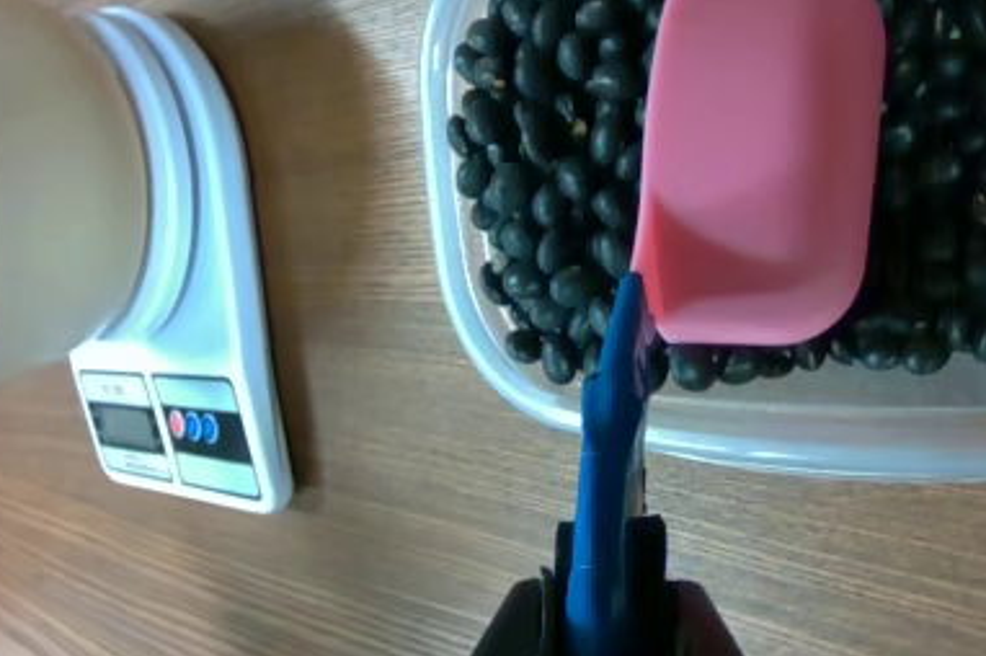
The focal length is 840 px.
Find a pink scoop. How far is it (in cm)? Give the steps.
Pixel: (767, 68)
Opposite edges: (647, 139), (876, 160)
Span in pixels = √((876 - 647)² + (160 - 139)²) = 230 px
Actual span ≈ 3.9 cm
Distance = focal length · actual span / span in pixels = 840 · 3.9 / 230 = 14.2 cm
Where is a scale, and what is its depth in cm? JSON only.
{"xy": [171, 370], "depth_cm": 36.8}
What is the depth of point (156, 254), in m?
0.33
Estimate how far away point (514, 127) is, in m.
0.18
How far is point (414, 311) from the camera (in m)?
0.31
